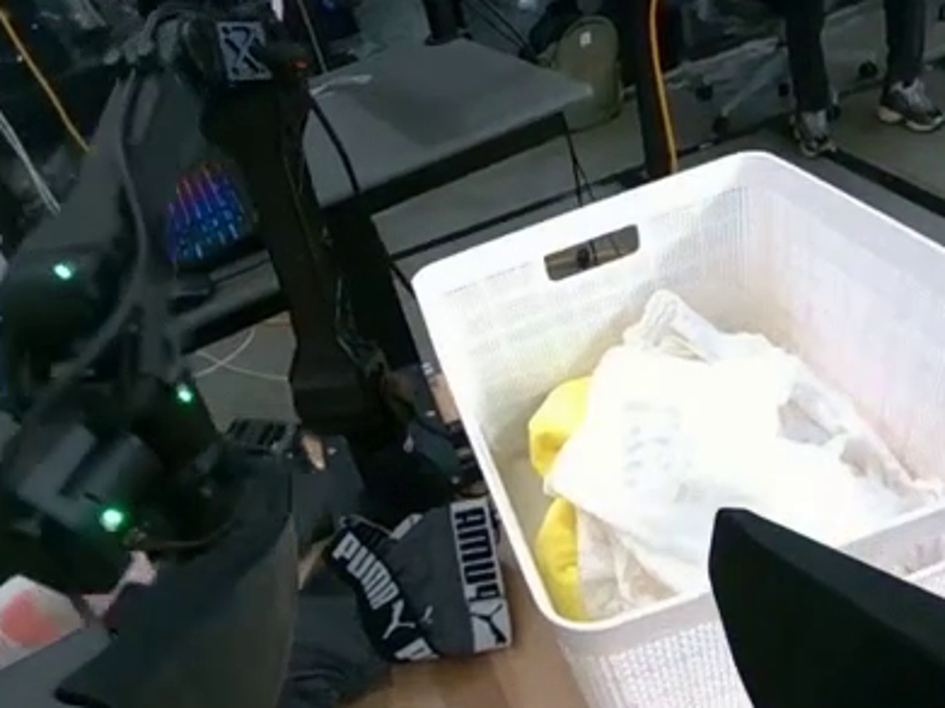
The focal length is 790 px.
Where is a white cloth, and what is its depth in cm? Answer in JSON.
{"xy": [714, 431], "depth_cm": 45.4}
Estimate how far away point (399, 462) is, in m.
0.710
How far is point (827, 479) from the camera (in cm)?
41.2
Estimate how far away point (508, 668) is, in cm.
57.0
